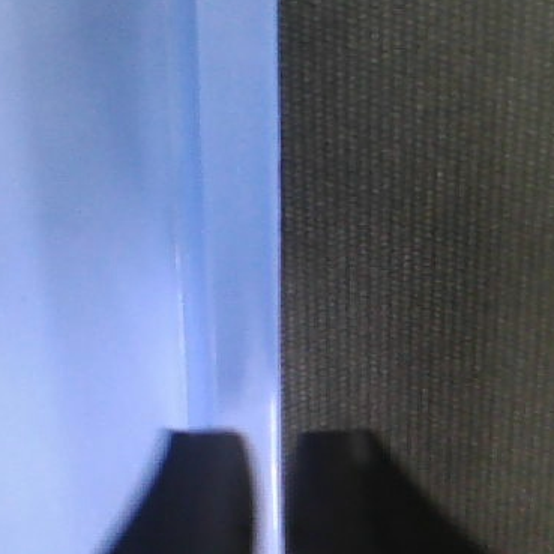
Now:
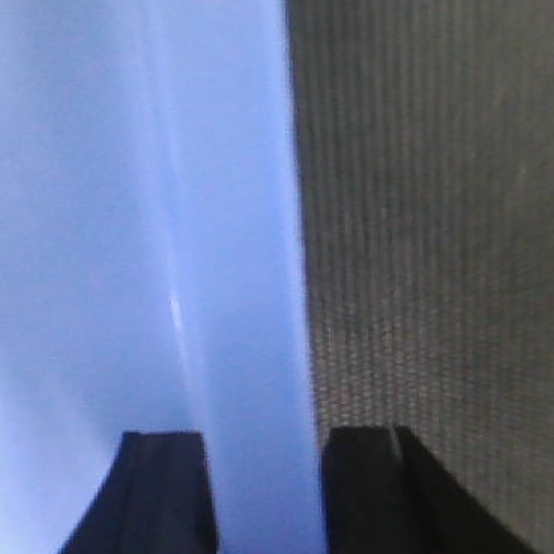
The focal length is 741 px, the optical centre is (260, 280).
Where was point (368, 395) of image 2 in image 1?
[306, 366]
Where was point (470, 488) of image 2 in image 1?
[396, 455]
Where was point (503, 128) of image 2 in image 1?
[433, 125]
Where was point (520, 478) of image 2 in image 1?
[441, 447]
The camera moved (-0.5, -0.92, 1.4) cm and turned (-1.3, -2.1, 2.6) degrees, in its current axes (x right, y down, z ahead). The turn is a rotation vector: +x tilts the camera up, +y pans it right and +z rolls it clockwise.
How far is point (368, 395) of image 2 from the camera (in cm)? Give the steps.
In image 1: (306, 366)
Lens distortion: small
Corrected for the turn = (306, 366) rotated by (1.3, 2.1, -2.6) degrees = (337, 346)
Parallax in y = 346 - 395 = -49 px
Pixels from centre = 346 - 280 = 66 px
Depth = (focal length × move down - pixels from centre × move ahead) / parallax = (741 × (-0.92) - 66 × 1.4) / (-49) = (-681.72 - 92.4) / (-49) = -774.12 / (-49) = 15.8 cm
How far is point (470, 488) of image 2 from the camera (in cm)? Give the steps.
In image 1: (396, 455)
Lens distortion: small
Corrected for the turn = (396, 455) rotated by (1.3, 2.1, -2.6) degrees = (431, 432)
Parallax in y = 432 - 488 = -56 px
Pixels from centre = 432 - 280 = 152 px
Depth = (focal length × move down - pixels from centre × move ahead) / parallax = (741 × (-0.92) - 152 × 1.4) / (-56) = (-681.72 - 212.8) / (-56) = -894.52 / (-56) = 16.0 cm
